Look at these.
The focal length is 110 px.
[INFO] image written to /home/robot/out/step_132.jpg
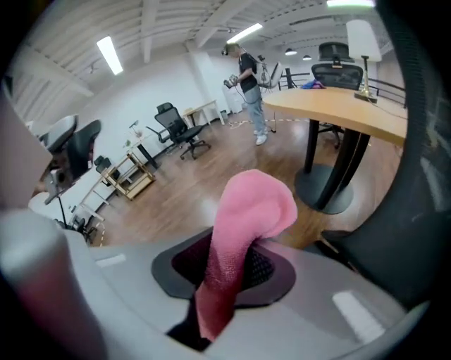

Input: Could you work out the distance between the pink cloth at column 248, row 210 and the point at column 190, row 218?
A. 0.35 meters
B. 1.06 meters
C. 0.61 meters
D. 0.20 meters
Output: B. 1.06 meters
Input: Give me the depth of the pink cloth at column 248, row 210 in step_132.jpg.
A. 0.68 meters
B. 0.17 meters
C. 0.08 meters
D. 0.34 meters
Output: C. 0.08 meters
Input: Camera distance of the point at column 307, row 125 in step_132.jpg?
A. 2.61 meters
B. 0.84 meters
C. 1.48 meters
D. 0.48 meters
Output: C. 1.48 meters
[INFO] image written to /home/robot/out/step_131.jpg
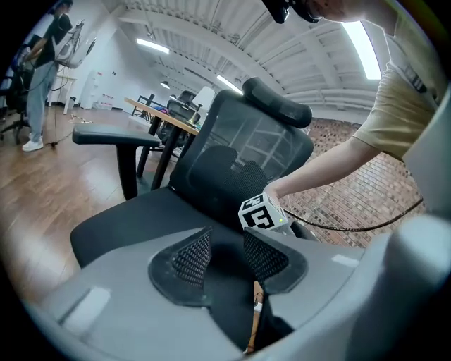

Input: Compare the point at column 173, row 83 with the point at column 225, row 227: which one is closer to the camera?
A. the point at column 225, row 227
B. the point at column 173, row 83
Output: A. the point at column 225, row 227
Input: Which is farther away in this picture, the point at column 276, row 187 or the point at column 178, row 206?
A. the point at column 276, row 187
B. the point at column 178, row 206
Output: B. the point at column 178, row 206
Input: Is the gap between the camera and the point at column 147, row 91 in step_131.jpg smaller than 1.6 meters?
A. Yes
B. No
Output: B. No
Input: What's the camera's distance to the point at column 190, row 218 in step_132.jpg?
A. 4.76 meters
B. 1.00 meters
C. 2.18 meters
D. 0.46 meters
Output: B. 1.00 meters
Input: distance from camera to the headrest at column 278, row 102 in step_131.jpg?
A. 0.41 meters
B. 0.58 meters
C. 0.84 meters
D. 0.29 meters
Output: A. 0.41 meters
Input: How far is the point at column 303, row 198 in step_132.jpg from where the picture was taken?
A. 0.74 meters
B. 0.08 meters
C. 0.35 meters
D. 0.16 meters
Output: A. 0.74 meters
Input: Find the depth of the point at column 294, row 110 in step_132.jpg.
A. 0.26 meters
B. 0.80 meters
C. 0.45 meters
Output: A. 0.26 meters
